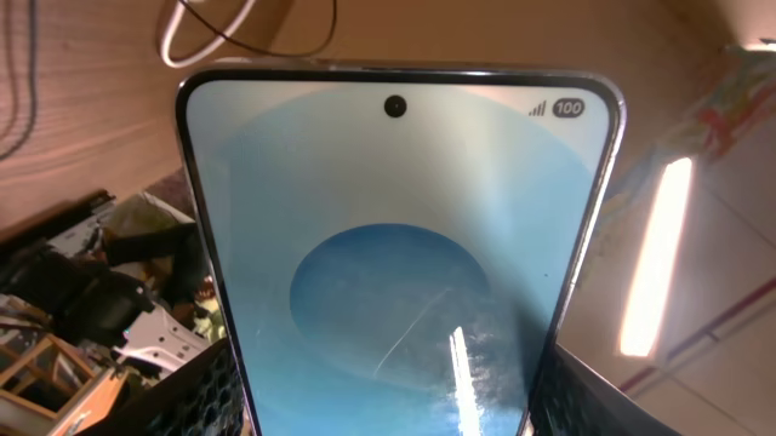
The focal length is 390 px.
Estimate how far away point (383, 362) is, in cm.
8.5
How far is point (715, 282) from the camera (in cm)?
202.6
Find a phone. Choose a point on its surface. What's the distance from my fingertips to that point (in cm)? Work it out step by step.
Where the fingertips would meet: at (384, 358), depth ≈ 9.5 cm
Phone: at (397, 185), depth ≈ 6.8 cm
Ahead = object depth - fingertip depth = 6.8 - 9.5 = -2.7 cm
Right of the fingertips ≈ 0.2 cm
Down from the fingertips ≈ -3.9 cm
Total distance = sqrt(ahead^2 + right^2 + down^2) = sqrt((-2.7)^2 + 0.2^2 + (-3.9)^2) = 4.7 cm
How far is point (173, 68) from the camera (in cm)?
53.0
